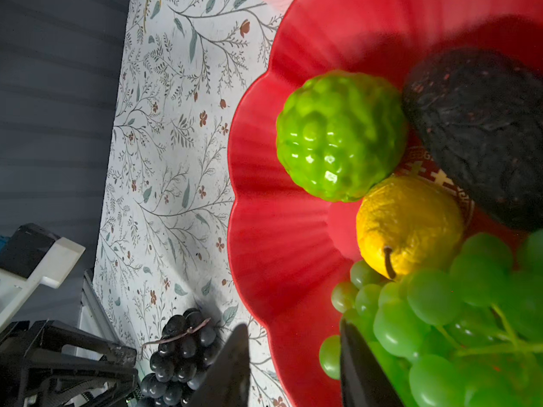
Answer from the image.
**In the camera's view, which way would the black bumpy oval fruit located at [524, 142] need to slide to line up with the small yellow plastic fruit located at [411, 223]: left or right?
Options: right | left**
left

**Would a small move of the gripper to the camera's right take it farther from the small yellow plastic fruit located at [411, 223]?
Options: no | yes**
no

